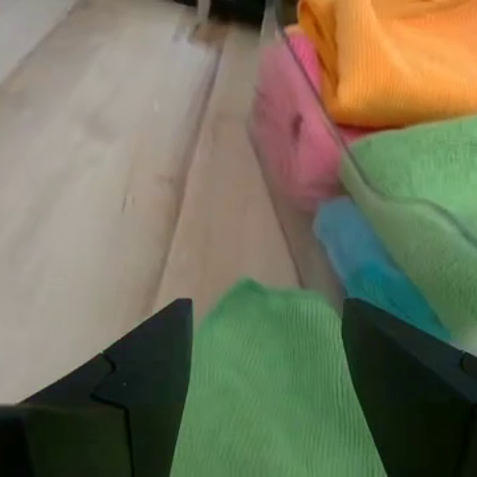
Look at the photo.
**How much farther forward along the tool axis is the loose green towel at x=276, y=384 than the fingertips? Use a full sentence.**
Counting only the direction the gripper points, the loose green towel at x=276, y=384 is ahead of the jaw tips by 5 cm.

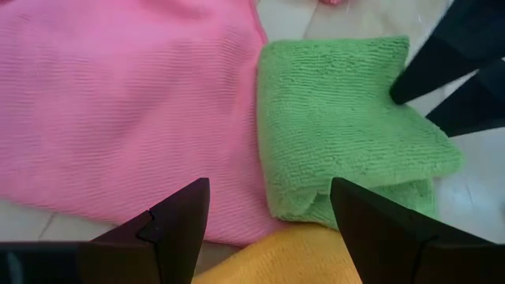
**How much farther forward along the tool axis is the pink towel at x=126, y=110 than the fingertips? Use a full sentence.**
Counting only the direction the gripper points, the pink towel at x=126, y=110 is ahead of the jaw tips by 4 cm.

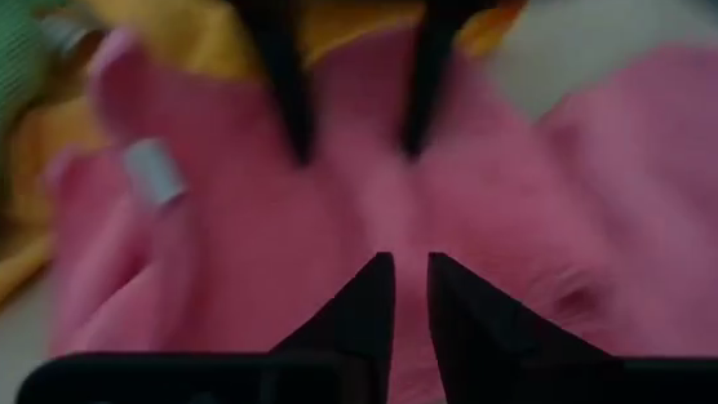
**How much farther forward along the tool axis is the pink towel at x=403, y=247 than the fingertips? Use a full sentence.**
Counting only the direction the gripper points, the pink towel at x=403, y=247 is ahead of the jaw tips by 4 cm.

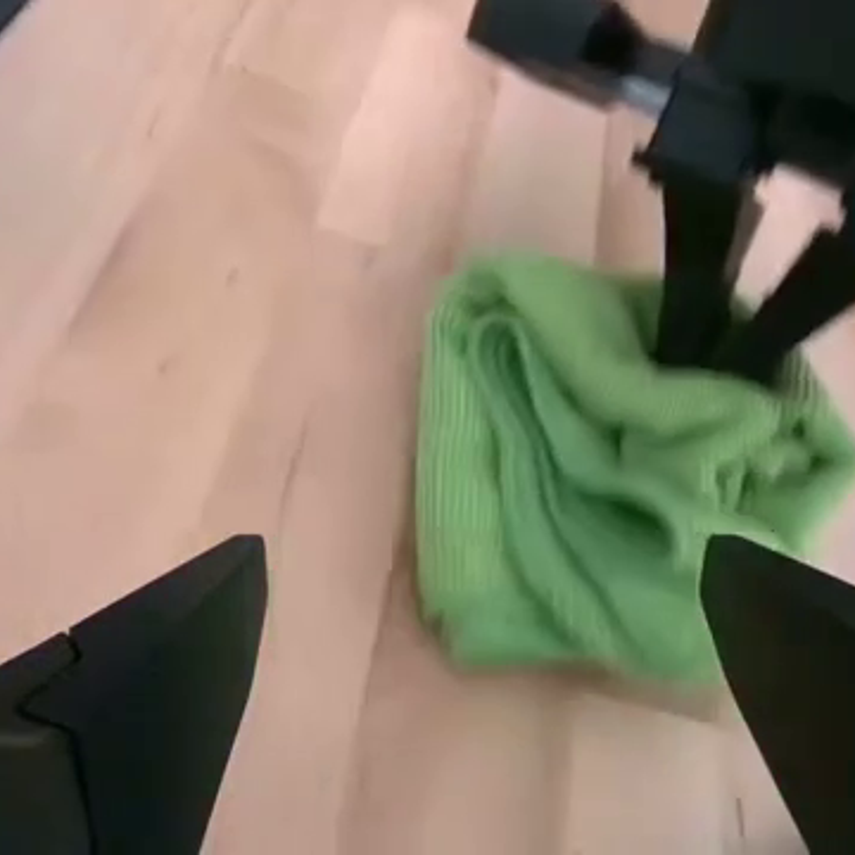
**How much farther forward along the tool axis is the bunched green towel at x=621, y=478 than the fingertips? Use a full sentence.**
Counting only the direction the gripper points, the bunched green towel at x=621, y=478 is ahead of the jaw tips by 8 cm.

